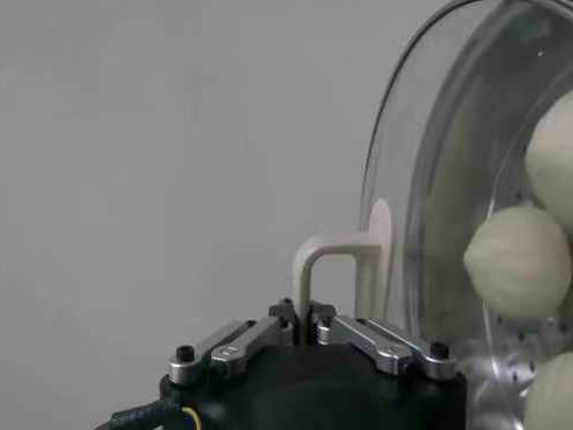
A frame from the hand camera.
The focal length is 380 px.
[INFO] the spot at (22, 409) depth value: 53.7 cm
[INFO] the spot at (40, 80)–the spot at (47, 44) distance: 4.7 cm
[INFO] the spot at (189, 118) z distance from camera: 51.5 cm
